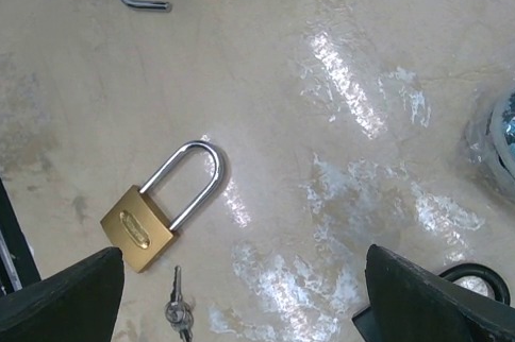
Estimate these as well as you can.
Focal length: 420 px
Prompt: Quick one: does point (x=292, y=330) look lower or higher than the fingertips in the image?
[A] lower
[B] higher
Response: [A]

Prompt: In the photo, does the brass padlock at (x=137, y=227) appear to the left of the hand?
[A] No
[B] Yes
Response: [B]

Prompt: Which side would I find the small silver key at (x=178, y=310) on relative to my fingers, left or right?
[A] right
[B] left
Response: [B]

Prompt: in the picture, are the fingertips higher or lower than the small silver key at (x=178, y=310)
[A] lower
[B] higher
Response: [B]

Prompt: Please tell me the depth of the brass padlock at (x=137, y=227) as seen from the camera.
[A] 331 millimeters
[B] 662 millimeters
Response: [A]

